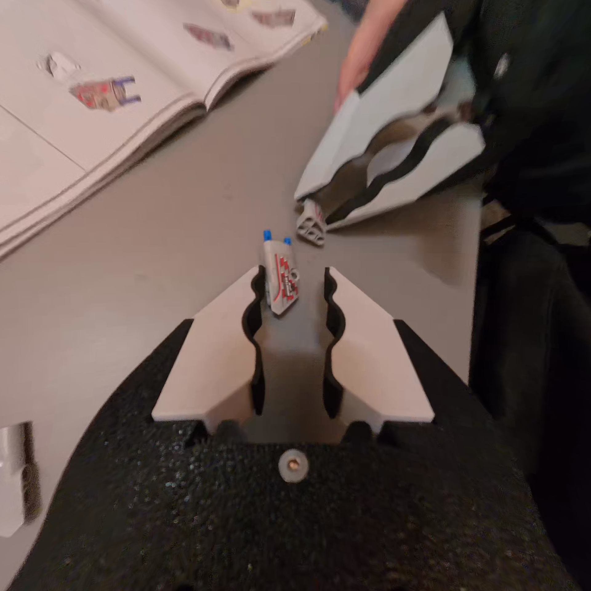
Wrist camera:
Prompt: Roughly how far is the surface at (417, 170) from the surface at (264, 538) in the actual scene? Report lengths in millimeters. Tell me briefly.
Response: The straight-line distance between the surface at (417, 170) and the surface at (264, 538) is 176 mm.

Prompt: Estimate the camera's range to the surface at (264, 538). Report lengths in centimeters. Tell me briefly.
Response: The distance between the lens and the surface at (264, 538) is 4.1 cm.

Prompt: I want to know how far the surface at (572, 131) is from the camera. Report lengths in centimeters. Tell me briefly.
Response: The camera sees the surface at (572, 131) at a depth of 19.2 cm.

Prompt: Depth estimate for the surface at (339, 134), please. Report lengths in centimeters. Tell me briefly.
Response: The surface at (339, 134) appears at a camera distance of 13.7 cm.

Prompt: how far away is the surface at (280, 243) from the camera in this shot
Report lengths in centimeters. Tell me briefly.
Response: In this image, the depth of the surface at (280, 243) is roughly 16.4 cm.

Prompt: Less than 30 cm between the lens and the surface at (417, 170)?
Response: Yes

